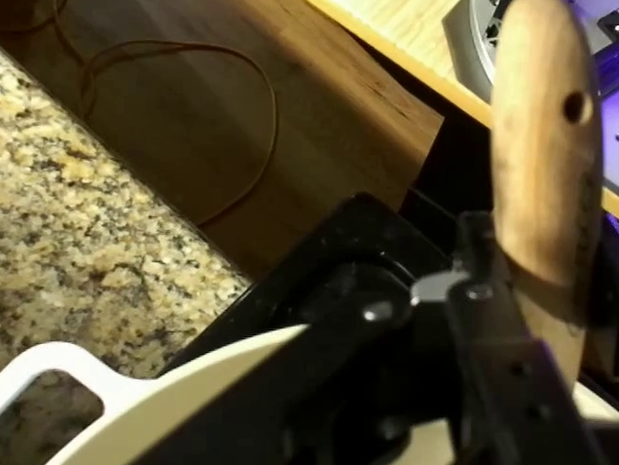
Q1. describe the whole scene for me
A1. a black gripper is holding something with a wooden handle over a cream-coloured, white-rimmed pot or bowl. there's a speckled granite counter on the left and a light wood surface with some equipment on it at the top right. between them you can see a dark wood floor with an orange-ish cord lying on it.

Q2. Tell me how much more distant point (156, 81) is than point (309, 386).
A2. Around 135.6 centimeters deeper.

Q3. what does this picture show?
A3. it's a close-up from a gripper holding a wooden-handled utensil above a pale pot or bowl, next to a speckled stone counter.

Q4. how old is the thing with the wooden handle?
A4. i can't tell its age from a photo.

